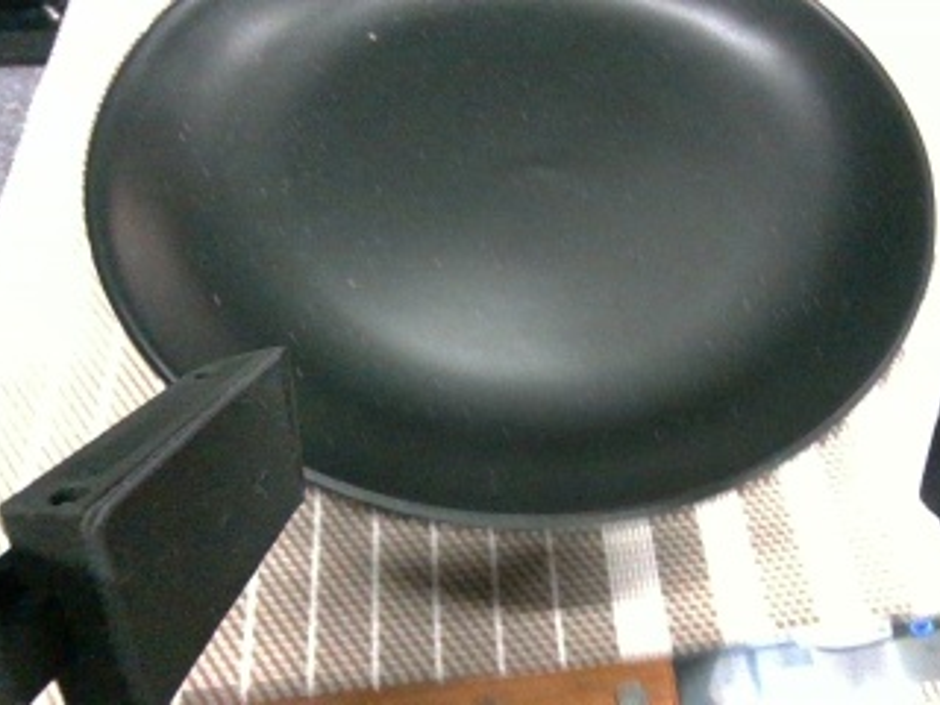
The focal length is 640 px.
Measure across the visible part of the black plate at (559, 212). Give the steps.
Actual size ≈ 18.9 cm
Edges: (98, 262), (929, 262)
Apparent size = 929 - 98 = 831 px
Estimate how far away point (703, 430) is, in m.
0.139
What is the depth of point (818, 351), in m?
0.149
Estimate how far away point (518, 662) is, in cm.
13.0
